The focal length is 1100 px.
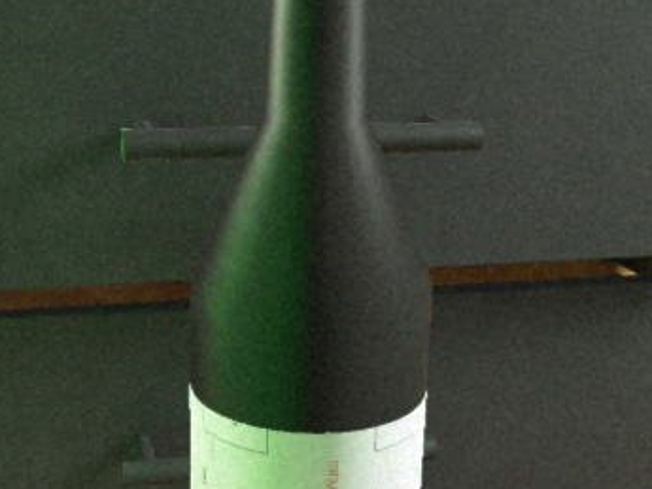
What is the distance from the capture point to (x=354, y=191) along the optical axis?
0.317 metres

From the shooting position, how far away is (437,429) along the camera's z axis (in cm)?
50.8

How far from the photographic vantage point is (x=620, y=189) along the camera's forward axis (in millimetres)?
472

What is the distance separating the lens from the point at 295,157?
0.315 metres

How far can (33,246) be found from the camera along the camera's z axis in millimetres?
410

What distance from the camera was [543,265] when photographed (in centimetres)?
69.3

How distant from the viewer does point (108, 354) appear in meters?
0.454
